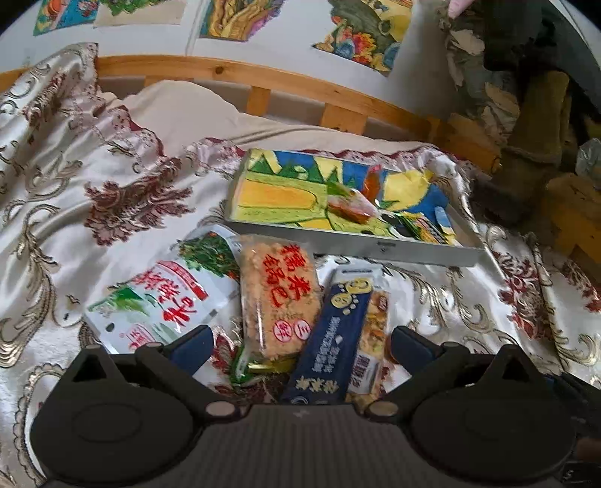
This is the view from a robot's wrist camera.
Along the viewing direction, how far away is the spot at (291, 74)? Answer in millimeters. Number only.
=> 542
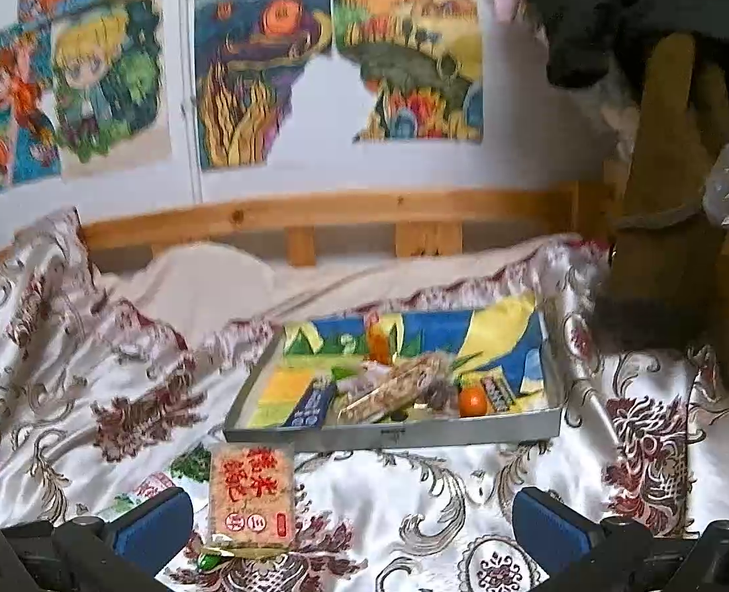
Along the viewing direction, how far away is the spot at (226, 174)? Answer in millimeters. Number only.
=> 886
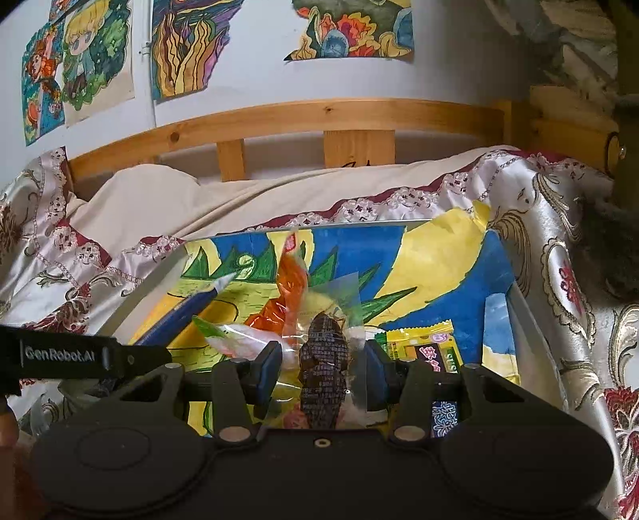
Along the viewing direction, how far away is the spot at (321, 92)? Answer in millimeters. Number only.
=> 467
